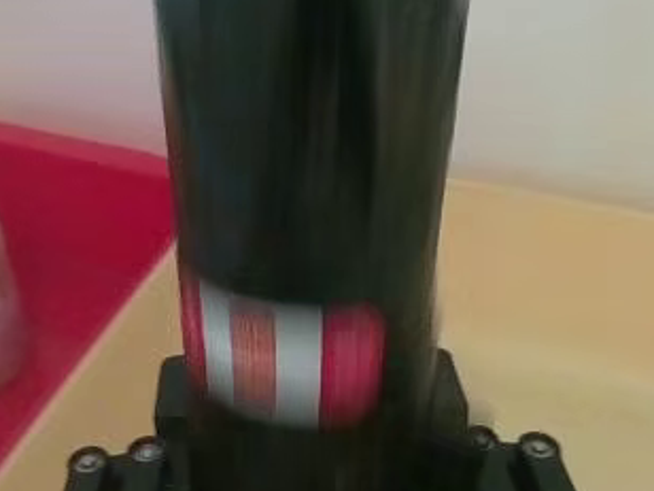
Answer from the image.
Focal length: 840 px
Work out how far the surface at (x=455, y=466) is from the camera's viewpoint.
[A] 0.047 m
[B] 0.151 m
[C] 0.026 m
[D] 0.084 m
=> B
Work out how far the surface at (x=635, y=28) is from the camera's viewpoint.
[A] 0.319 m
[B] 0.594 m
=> A
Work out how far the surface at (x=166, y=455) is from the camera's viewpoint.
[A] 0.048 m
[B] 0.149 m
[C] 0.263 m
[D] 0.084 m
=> B
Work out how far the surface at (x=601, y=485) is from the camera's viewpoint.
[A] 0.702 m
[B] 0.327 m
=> B
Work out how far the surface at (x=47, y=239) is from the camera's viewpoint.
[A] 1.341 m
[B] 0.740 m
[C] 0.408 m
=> C
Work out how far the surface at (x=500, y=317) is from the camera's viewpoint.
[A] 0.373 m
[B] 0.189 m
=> A
